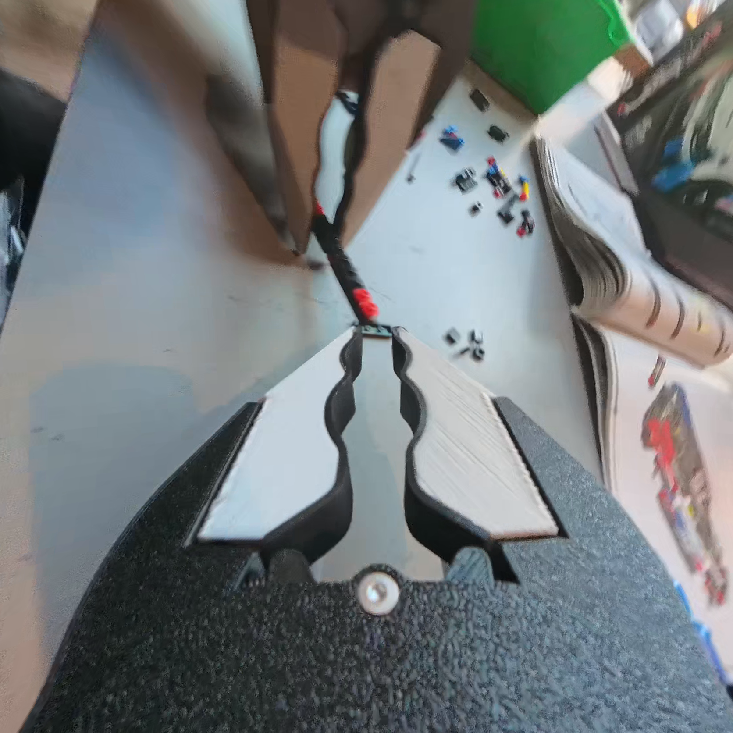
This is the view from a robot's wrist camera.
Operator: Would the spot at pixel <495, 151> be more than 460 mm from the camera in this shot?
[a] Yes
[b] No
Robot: b
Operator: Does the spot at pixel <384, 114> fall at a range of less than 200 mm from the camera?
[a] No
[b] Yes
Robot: b
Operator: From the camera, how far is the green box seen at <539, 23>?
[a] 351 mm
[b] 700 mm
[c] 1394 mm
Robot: a
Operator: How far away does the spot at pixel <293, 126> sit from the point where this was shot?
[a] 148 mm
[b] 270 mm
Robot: a
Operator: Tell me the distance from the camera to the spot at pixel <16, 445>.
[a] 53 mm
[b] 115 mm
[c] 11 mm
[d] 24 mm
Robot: b
